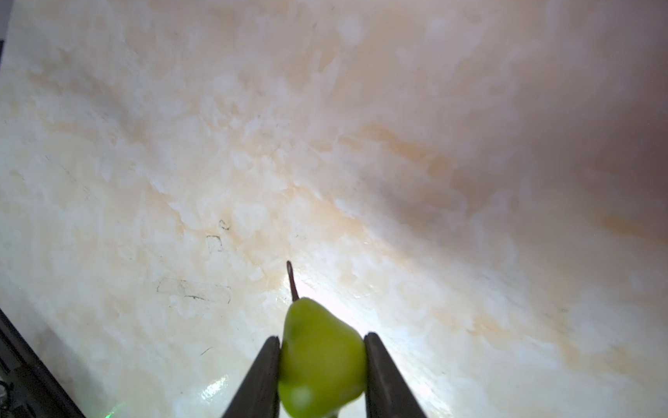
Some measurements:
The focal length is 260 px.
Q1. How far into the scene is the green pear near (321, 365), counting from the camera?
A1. 80 millimeters.

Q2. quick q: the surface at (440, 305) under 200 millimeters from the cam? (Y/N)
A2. Y.

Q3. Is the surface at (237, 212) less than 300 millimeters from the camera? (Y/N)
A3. Y.

